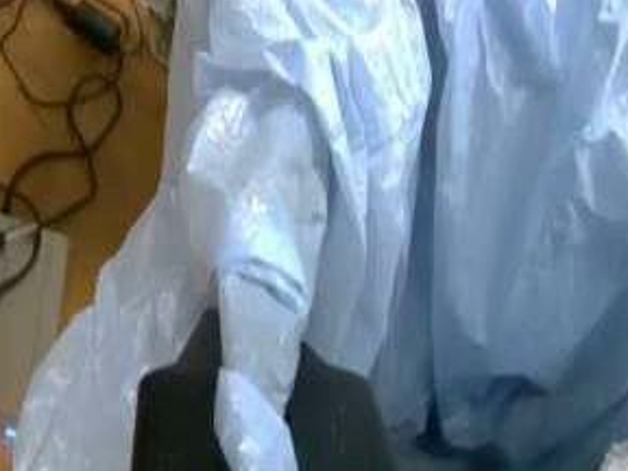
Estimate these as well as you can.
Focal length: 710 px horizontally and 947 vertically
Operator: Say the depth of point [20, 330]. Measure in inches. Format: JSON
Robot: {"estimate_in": 34.8}
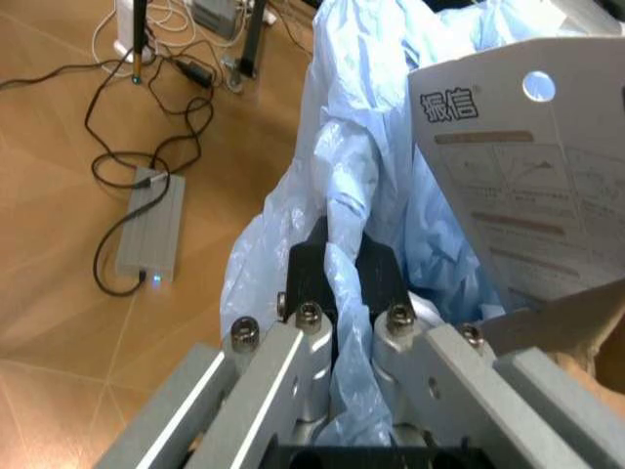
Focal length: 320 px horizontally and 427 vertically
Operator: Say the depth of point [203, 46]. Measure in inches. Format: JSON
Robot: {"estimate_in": 51.7}
